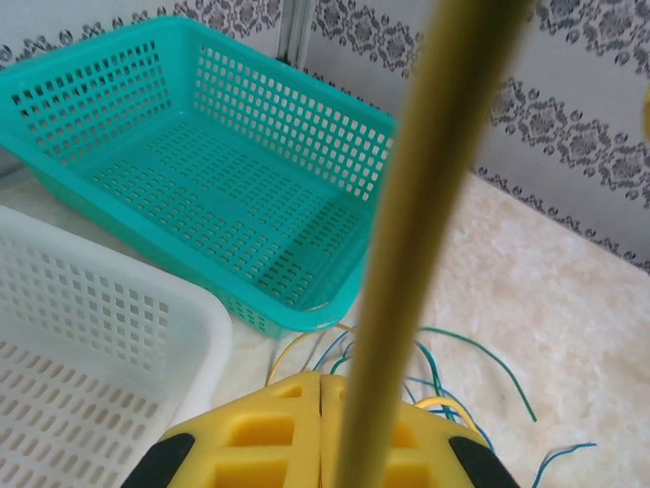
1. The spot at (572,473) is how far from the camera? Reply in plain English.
From the look of it, the spot at (572,473) is 0.323 m from the camera.
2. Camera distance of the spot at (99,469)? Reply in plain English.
The distance from the camera to the spot at (99,469) is 0.258 m.
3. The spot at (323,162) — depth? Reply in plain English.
The spot at (323,162) appears at a camera distance of 0.456 m.
